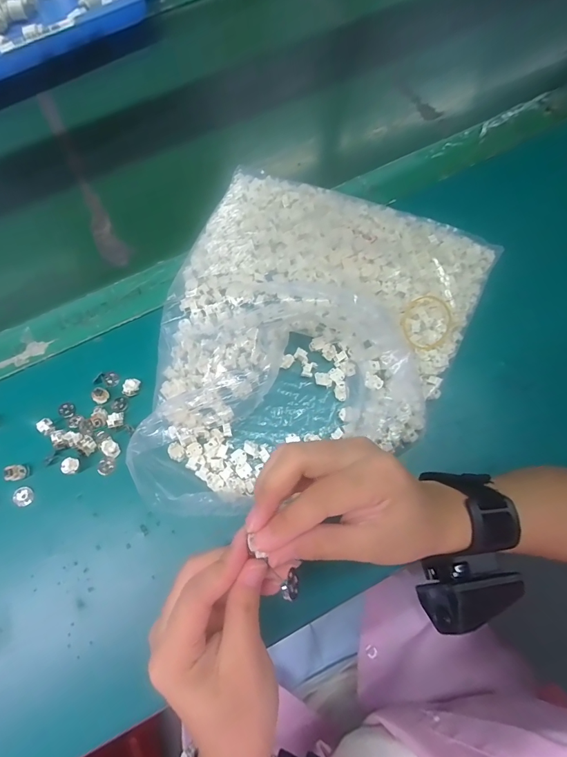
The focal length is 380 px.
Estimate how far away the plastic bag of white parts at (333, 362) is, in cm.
35.4
